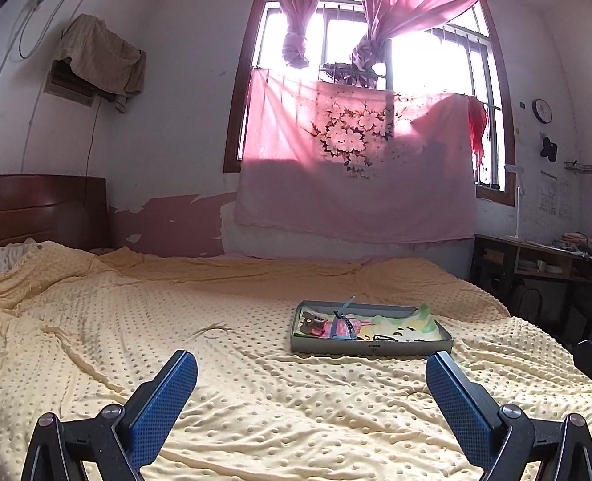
Q1. What's the camera's distance to the pale yellow dotted blanket located at (271, 432)?
A1. 264 millimetres

Q2. What's the camera's distance to the surface at (417, 268)?
A2. 1157 millimetres

Q3. What's the camera's distance to the surface at (153, 168)?
A3. 1510 millimetres

Q4. What's the camera's distance to the surface at (109, 292)?
A4. 678 millimetres

Q5. What's the camera's distance to the surface at (214, 332)?
A5. 561 millimetres

Q6. What's the camera's distance to the surface at (541, 279)?
A6. 995 millimetres

